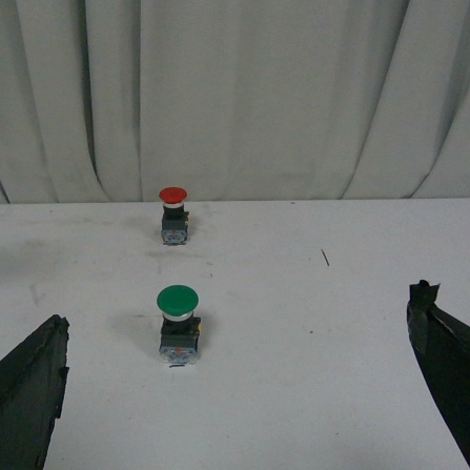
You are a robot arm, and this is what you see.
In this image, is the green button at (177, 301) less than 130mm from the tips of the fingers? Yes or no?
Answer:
No.
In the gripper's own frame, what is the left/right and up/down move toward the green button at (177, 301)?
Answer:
Left by 18mm; down by 184mm.
